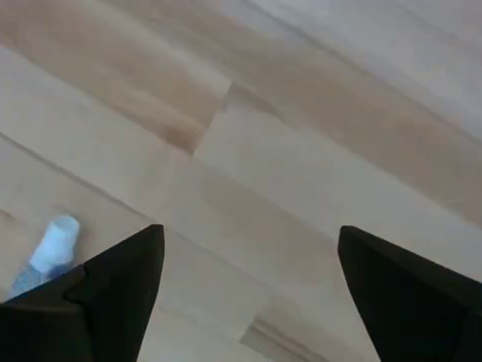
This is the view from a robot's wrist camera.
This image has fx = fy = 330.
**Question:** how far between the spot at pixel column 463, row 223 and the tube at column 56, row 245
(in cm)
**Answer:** 22 centimeters.

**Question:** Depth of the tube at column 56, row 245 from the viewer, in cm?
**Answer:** 17 centimeters.

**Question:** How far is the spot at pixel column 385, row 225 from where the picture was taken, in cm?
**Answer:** 18 centimeters.

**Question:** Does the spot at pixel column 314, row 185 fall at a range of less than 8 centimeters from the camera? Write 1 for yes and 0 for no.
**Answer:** 0

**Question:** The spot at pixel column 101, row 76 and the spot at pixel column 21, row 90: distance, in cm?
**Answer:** 5 centimeters.

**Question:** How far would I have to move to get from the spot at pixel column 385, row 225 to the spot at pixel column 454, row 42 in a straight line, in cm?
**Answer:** 9 centimeters.

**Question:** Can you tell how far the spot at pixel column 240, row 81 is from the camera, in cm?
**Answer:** 16 centimeters.

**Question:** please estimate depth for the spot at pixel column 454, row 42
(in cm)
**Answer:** 16 centimeters.

